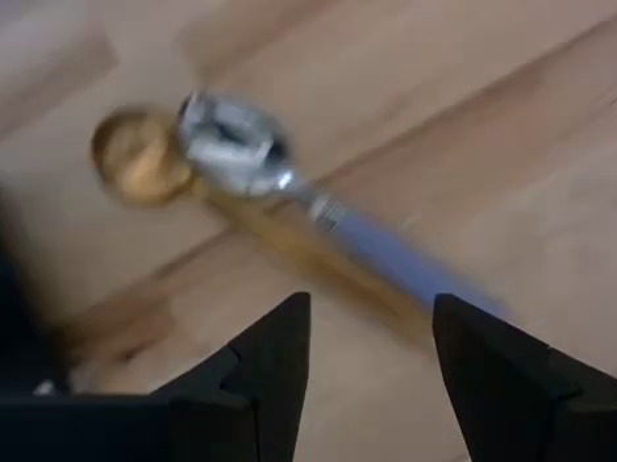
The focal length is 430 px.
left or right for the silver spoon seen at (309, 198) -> Left
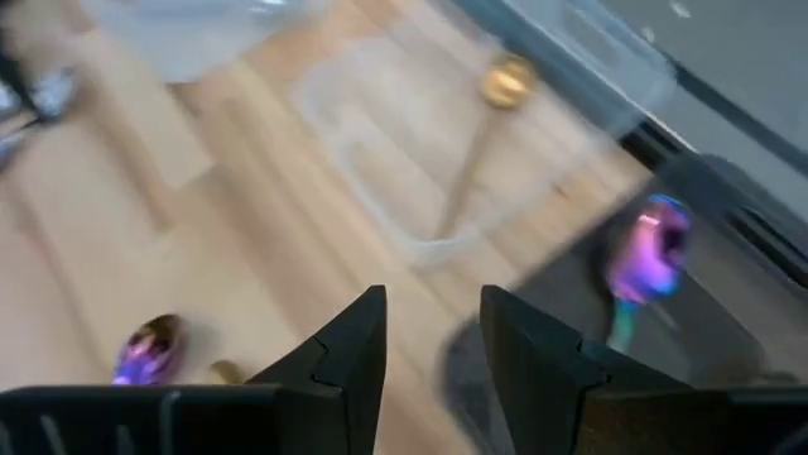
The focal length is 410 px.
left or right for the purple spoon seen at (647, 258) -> Right
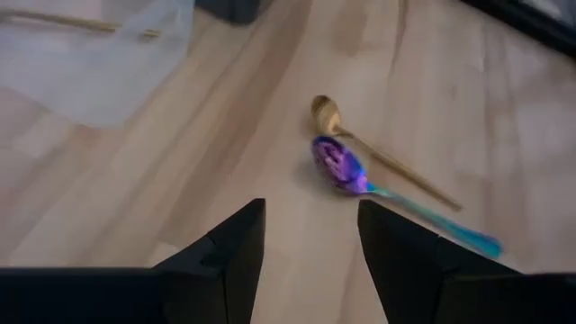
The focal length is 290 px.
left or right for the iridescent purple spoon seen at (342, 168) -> Right
